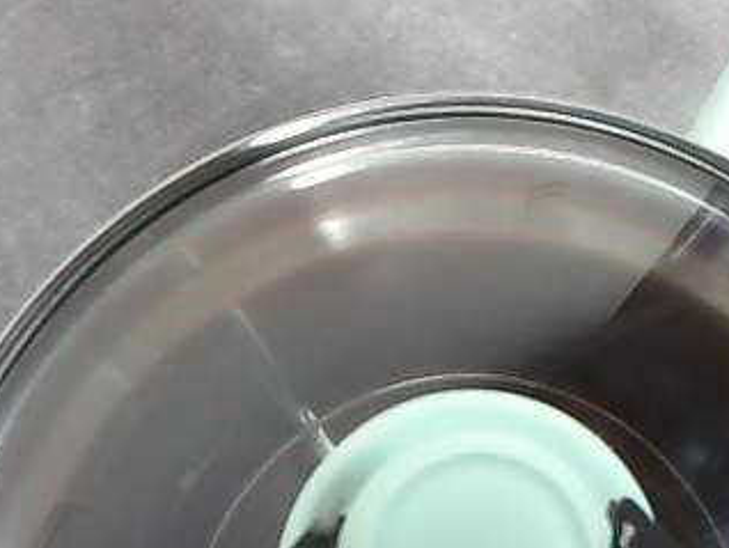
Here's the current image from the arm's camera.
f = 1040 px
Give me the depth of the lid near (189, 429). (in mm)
180 millimeters
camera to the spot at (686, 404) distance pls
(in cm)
17.3 centimeters
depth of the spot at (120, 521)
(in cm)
17.5 centimeters
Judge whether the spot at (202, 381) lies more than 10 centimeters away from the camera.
yes
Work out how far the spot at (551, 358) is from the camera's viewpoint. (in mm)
181 millimeters
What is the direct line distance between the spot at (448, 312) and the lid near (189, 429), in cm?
4.8 centimeters
